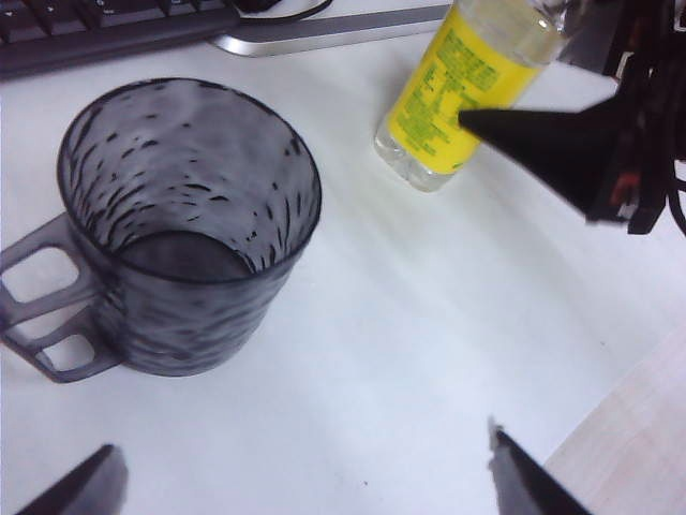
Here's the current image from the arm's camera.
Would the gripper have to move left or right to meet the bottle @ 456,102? Right, I think.
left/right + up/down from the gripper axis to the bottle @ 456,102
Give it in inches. The alignment correction needed for the bottle @ 456,102 in the gripper's own frame is 2.5 in right and 1.0 in up.
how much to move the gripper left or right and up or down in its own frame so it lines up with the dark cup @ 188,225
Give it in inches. It's 2.9 in left and 0.9 in down in the gripper's frame.
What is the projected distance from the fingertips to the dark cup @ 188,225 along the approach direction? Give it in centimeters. 15.1 cm in the pointing direction.
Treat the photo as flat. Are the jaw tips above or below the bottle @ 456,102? In the photo, the jaw tips are below the bottle @ 456,102.
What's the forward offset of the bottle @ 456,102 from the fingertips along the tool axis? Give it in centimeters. I'd say 20.3 cm.
